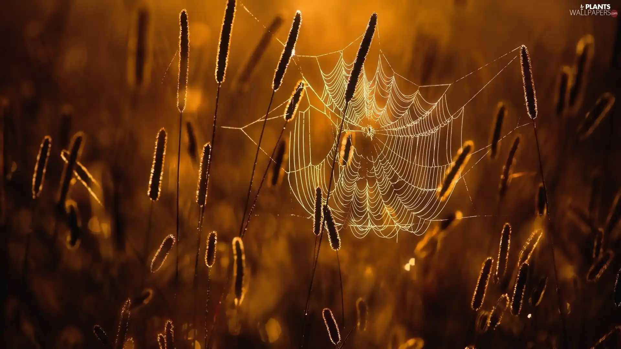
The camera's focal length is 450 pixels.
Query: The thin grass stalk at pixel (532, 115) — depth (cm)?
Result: Approximately 33.9 centimetres.
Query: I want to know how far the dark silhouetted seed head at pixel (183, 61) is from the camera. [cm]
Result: Approximately 28.2 centimetres.
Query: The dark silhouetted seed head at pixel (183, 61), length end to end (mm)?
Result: Approximately 65 millimetres.
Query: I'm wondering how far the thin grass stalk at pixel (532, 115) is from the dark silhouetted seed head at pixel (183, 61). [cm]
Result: Approximately 25.5 centimetres.
